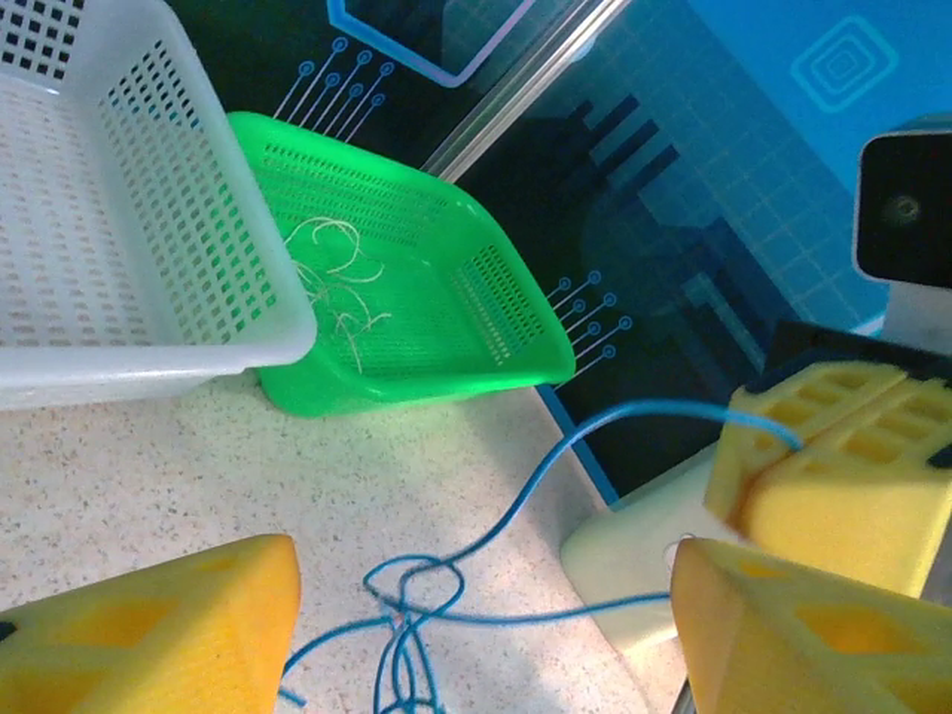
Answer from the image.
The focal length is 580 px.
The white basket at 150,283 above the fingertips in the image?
Yes.

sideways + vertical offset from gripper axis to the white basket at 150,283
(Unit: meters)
0.234 m left; 0.064 m down.

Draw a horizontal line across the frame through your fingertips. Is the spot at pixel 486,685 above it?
No.

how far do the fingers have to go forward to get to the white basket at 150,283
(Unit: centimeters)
30.9 cm.

